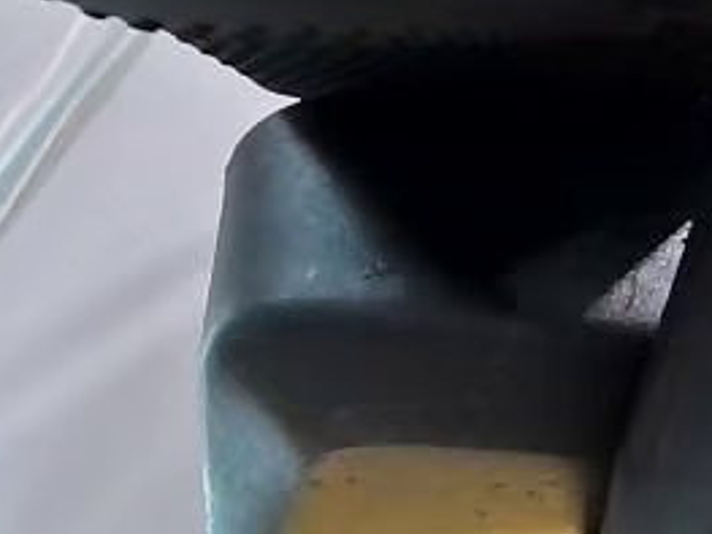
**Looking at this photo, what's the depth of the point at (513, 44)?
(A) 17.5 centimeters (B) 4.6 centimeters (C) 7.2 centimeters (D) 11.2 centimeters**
C

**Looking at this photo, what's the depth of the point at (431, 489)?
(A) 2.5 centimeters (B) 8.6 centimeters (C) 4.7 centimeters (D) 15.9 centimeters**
B

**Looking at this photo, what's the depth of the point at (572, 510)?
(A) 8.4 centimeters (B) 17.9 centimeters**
A

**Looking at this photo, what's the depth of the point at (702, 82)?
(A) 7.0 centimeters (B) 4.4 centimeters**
A

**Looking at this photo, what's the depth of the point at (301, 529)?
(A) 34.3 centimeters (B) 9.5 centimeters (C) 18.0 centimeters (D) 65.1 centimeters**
B

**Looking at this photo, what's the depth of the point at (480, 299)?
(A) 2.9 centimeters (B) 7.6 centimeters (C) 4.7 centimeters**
B

